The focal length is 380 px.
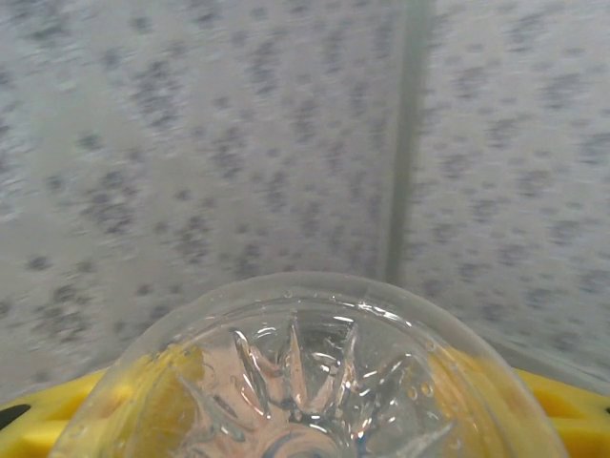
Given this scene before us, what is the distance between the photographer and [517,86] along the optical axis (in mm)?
501

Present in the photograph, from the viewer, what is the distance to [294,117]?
405 millimetres

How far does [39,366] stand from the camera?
26.4 cm

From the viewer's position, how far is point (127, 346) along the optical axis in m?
0.32

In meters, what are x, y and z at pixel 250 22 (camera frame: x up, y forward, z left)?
(0.179, 0.321, 0.051)

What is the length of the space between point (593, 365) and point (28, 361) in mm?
763

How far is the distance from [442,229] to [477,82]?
252mm

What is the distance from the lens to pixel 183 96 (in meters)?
0.29

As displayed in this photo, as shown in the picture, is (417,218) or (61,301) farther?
(417,218)

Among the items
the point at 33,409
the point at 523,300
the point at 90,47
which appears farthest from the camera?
the point at 523,300

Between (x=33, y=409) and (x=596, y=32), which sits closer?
(x=33, y=409)

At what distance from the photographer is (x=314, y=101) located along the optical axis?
42.2 cm

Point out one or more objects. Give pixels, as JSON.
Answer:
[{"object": "clear bottle", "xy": [315, 382]}]

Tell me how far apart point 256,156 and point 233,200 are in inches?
2.02

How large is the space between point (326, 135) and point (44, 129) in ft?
1.00

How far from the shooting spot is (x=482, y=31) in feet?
1.63

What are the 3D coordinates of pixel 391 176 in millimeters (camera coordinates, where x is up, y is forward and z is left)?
(91, 638, -139)

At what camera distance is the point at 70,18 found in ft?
0.72
